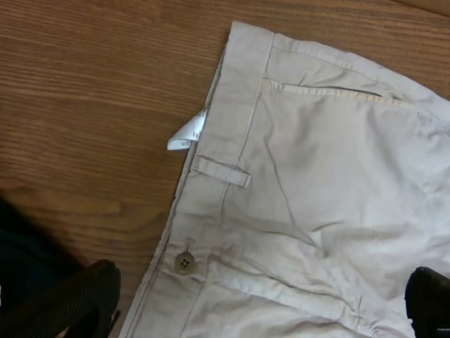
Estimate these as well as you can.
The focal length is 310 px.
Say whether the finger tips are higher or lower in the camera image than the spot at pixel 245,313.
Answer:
higher
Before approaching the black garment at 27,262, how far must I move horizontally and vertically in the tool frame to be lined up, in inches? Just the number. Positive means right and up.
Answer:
-7.6, -4.1
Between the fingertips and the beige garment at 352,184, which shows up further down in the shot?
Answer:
the fingertips
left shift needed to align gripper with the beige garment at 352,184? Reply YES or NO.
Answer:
NO
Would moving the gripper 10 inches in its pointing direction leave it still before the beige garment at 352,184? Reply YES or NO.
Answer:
NO
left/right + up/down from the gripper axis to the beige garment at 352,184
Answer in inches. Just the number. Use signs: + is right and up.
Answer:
3.4, -3.0
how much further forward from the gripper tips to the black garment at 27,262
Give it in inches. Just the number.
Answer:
4.6
